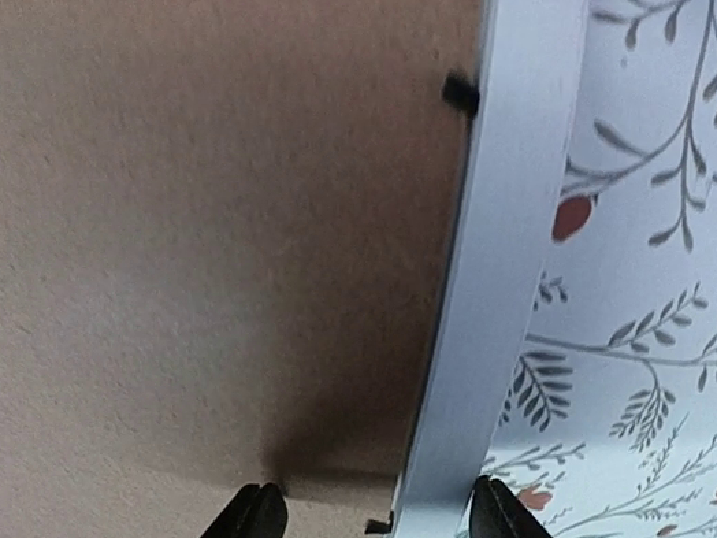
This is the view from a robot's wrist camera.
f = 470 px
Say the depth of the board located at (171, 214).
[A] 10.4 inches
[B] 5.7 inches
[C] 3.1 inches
[C] 3.1 inches
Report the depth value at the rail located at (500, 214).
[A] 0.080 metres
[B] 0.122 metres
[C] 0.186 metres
[A] 0.080 metres
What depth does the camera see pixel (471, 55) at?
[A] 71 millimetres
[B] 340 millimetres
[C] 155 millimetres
[A] 71 millimetres
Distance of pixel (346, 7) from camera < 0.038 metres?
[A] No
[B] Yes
[A] No
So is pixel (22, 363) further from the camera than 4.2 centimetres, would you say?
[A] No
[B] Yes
[B] Yes
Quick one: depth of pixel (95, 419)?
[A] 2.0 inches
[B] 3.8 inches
[B] 3.8 inches
